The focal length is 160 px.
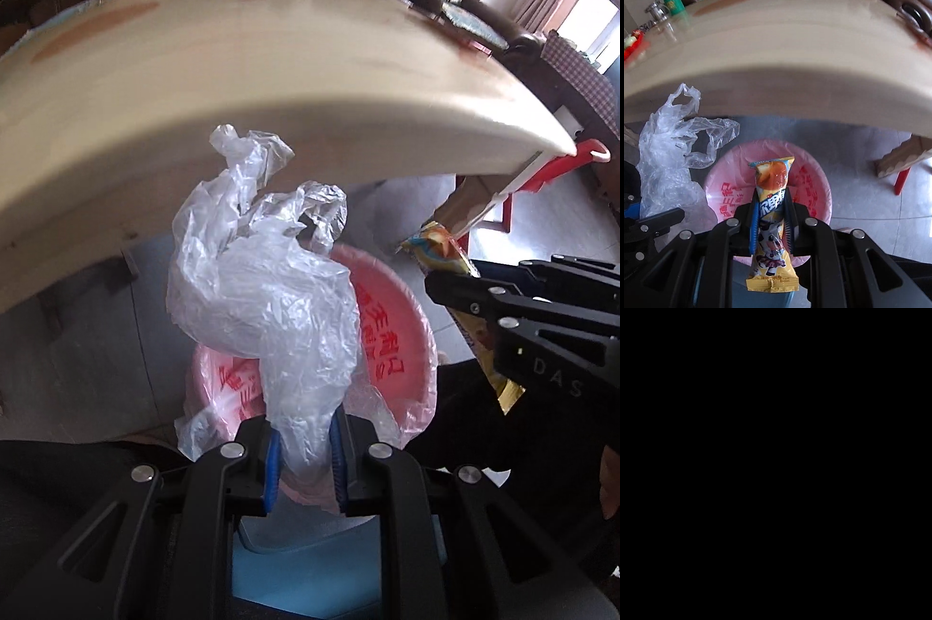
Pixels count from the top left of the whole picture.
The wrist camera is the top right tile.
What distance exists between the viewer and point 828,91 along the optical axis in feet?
0.49

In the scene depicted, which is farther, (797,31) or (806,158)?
(806,158)

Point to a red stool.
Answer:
[905, 174]

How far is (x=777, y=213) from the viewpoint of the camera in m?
0.10

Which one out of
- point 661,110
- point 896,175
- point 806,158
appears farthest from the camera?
point 896,175

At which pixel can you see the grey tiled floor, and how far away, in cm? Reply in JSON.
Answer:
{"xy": [860, 194], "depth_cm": 51.1}

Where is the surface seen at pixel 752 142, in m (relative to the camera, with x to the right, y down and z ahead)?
(-0.052, -0.025, 0.313)

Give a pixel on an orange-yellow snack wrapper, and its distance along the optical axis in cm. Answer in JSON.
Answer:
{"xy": [772, 207], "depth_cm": 9.6}

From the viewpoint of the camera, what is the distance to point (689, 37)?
0.19 meters

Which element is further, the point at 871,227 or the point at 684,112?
the point at 871,227

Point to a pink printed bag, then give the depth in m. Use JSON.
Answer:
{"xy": [812, 184], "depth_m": 0.322}

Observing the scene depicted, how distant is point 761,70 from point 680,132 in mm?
97

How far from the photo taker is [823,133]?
0.61m

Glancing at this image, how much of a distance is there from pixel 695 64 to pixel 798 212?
198 millimetres

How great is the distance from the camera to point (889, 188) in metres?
0.50

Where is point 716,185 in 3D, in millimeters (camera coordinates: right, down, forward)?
(-134, 67, 313)

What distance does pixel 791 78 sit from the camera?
0.464 ft

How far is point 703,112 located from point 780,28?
0.19 metres

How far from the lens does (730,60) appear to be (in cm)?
14.2

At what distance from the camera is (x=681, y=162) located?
11.8 centimetres

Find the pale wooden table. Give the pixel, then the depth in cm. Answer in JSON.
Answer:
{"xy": [772, 56], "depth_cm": 13.6}

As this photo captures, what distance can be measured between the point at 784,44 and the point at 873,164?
0.57 meters
